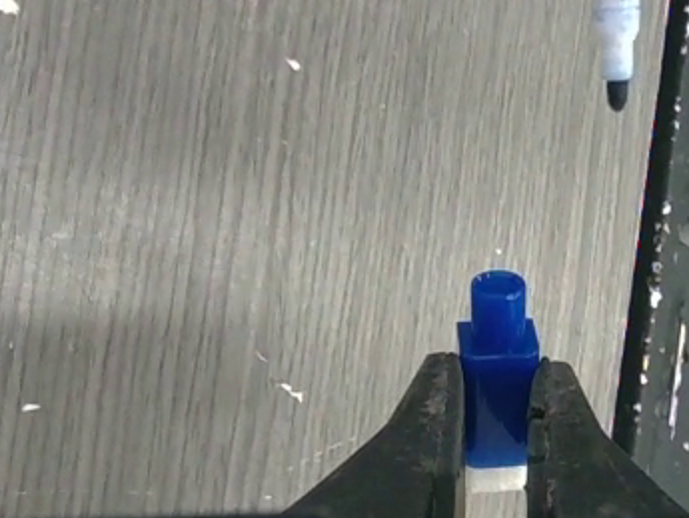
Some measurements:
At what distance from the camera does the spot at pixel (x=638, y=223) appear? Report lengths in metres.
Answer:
0.272 m
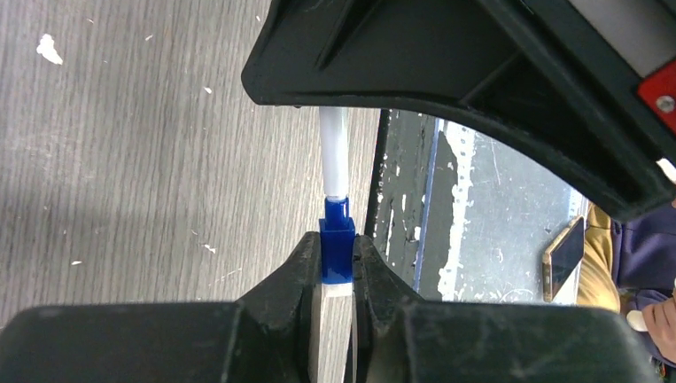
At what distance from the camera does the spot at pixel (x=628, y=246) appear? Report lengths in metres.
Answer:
0.947 m
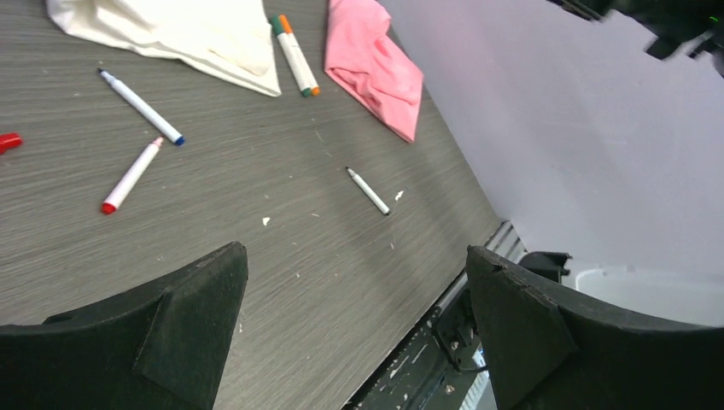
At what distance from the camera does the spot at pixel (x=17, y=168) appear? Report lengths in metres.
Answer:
0.247 m
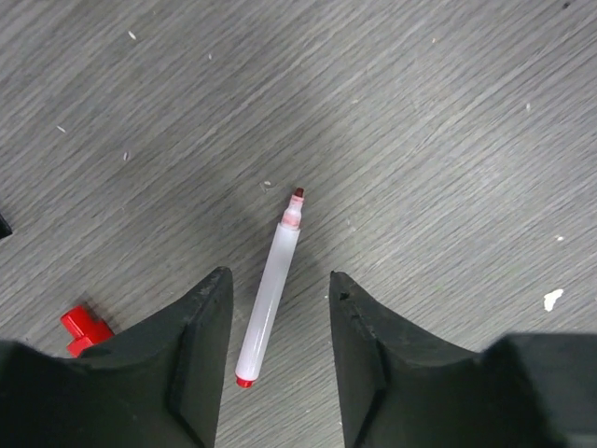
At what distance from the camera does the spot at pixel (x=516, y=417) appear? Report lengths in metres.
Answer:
0.034 m
